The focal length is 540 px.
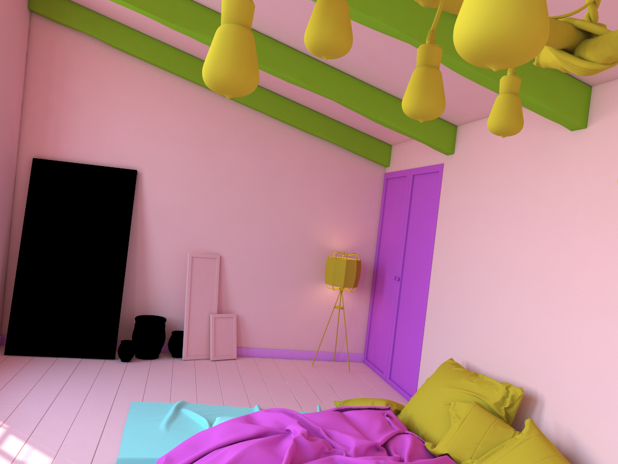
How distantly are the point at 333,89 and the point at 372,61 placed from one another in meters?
0.59

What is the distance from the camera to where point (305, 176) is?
695 cm

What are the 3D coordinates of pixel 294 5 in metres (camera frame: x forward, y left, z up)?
(4.07, 0.11, 1.77)

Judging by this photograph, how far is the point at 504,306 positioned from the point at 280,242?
3.30 m

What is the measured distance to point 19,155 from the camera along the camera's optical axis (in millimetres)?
6177

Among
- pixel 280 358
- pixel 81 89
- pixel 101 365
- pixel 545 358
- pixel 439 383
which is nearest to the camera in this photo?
pixel 545 358

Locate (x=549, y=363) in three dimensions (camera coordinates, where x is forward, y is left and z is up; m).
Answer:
(3.73, -1.67, -0.87)

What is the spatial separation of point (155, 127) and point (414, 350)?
158 inches

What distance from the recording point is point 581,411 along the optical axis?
11.1 feet

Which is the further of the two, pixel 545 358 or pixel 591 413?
pixel 545 358

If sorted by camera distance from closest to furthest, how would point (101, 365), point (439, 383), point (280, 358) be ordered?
point (439, 383), point (101, 365), point (280, 358)

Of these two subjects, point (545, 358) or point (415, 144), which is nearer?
point (545, 358)

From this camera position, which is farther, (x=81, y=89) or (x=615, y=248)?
(x=81, y=89)

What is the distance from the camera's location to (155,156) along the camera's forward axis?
6.51 metres

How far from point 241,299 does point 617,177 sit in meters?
4.65

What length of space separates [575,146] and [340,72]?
7.43ft

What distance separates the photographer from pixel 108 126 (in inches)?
251

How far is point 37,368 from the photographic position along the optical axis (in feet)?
18.1

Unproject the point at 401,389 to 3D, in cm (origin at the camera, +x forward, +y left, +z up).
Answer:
(601, -104, -170)

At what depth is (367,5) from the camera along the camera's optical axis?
126 inches

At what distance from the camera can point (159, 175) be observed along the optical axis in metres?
6.54

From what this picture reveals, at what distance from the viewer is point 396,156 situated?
6.87 m

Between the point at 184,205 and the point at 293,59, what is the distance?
251 cm
